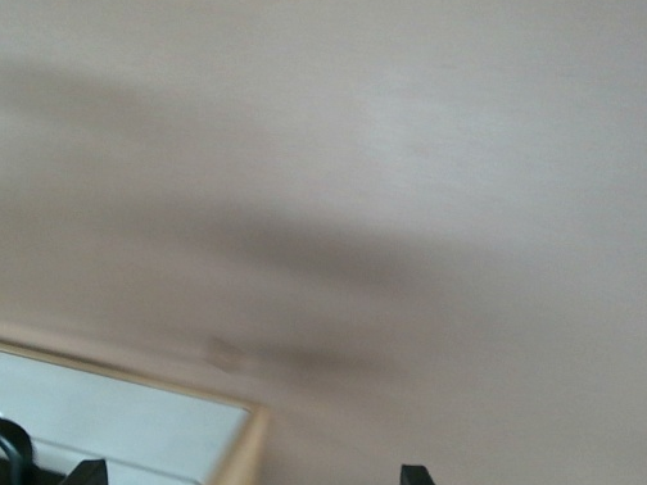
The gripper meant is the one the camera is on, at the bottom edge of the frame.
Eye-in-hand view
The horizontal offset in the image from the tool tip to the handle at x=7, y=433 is 13.5 cm to the left.
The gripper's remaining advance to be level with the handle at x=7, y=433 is 9.1 cm.
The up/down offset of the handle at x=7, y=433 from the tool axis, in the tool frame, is 2.3 cm down.
